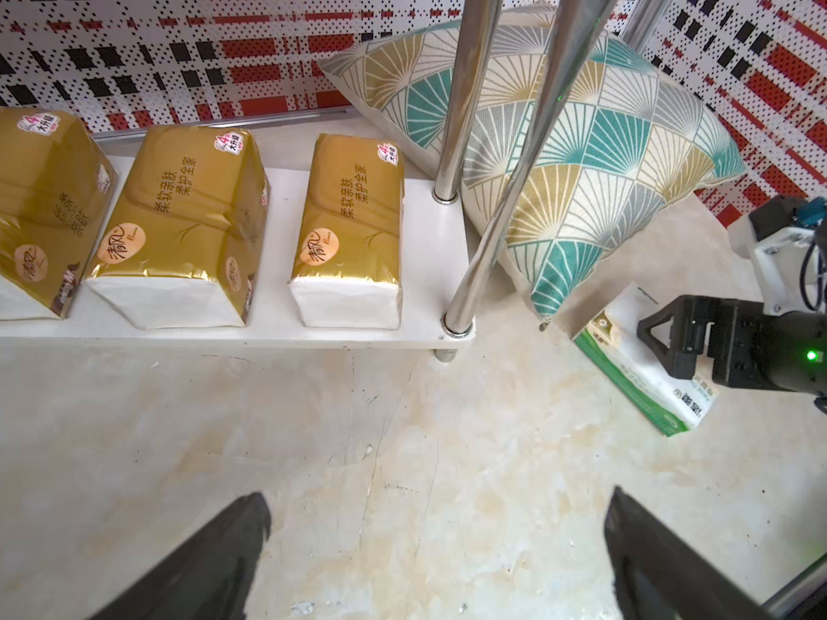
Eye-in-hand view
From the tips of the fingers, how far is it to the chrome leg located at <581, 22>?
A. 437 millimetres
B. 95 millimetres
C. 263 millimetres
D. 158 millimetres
D

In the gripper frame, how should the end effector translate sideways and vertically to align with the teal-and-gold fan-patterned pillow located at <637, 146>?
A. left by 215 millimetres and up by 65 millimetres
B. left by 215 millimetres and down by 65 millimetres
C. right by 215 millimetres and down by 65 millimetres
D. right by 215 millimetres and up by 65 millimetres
D

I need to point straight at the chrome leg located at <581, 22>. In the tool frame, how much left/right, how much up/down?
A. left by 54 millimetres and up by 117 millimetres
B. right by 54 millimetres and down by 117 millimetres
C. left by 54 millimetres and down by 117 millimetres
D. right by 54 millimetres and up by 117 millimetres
D

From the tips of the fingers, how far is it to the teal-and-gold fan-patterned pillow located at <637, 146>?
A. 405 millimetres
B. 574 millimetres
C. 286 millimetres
A

